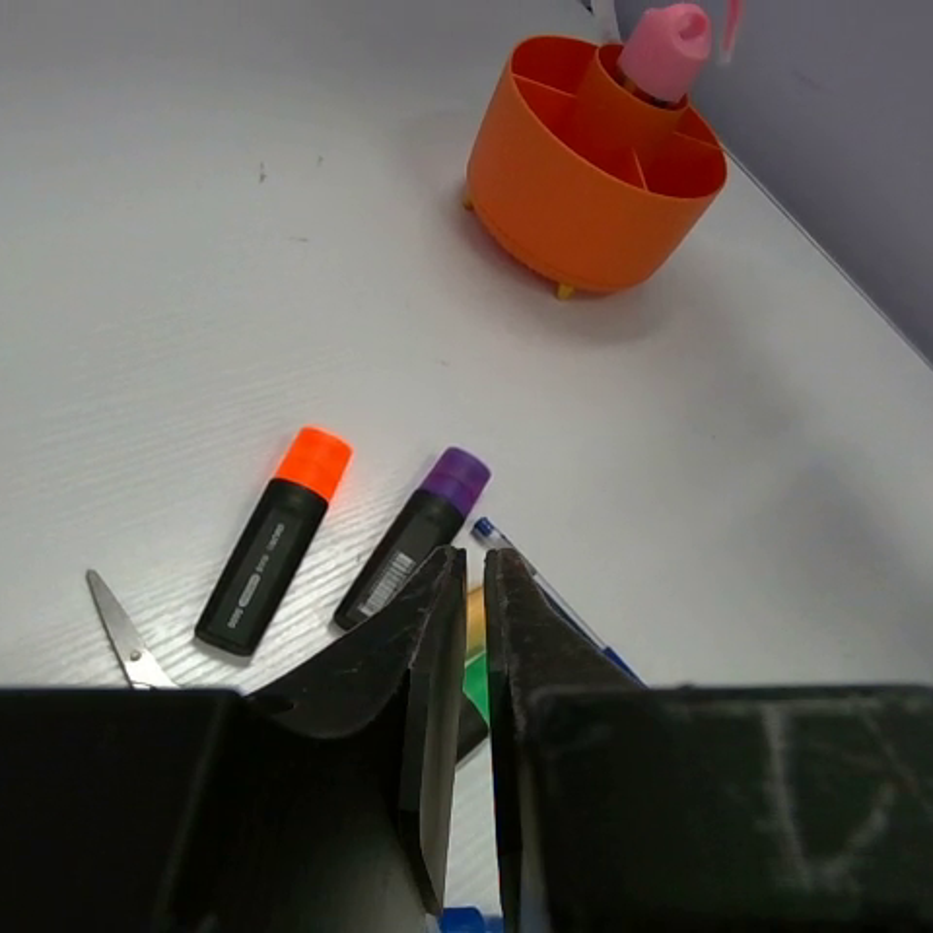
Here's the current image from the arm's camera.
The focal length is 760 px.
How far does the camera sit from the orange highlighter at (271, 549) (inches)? 12.0 inches
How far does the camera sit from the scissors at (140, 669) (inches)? 10.7 inches
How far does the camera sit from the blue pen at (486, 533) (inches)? 14.3 inches
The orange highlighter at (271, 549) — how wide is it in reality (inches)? 1.0 inches
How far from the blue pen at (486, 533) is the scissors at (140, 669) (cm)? 15.8 centimeters
